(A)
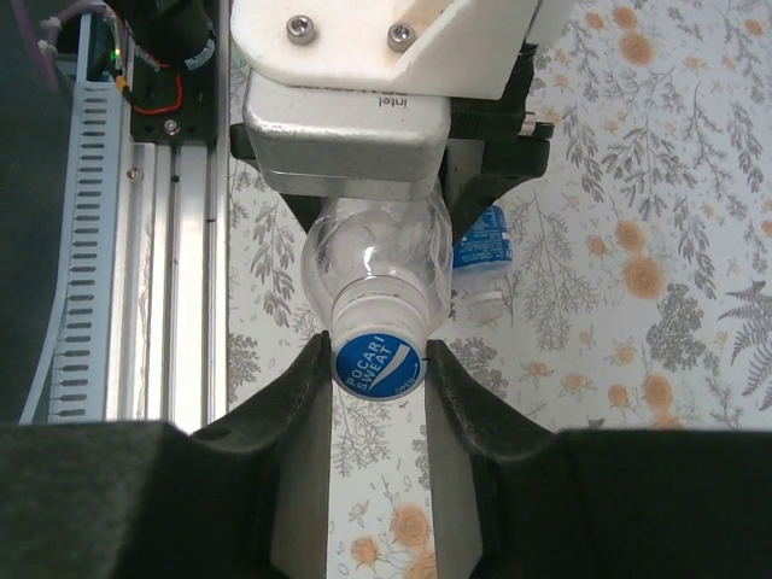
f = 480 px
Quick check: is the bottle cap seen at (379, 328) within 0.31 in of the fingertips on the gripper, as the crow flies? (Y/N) N
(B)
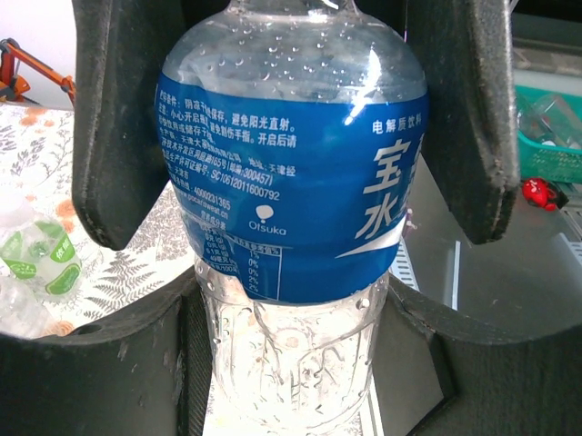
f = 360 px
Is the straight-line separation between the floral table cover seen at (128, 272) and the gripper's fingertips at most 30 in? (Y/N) Y
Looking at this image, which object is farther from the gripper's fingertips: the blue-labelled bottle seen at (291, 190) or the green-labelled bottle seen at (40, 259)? the green-labelled bottle
